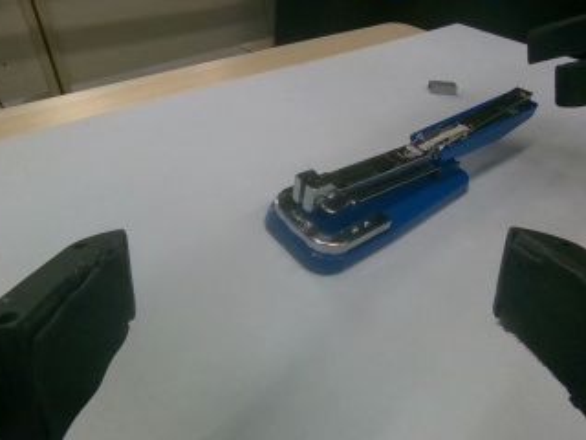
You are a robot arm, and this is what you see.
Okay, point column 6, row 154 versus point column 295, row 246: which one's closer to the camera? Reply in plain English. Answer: Looking at point column 6, row 154 and point column 295, row 246, what sits nearer the lens is point column 295, row 246.
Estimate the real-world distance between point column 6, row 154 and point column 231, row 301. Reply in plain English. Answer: A string stretched from point column 6, row 154 to point column 231, row 301 would measure 7.8 inches.
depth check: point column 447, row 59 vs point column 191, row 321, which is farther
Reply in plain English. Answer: Looking at point column 447, row 59 and point column 191, row 321, the one further back is point column 447, row 59.
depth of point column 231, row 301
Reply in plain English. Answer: The distance from the camera to point column 231, row 301 is 7.4 inches.
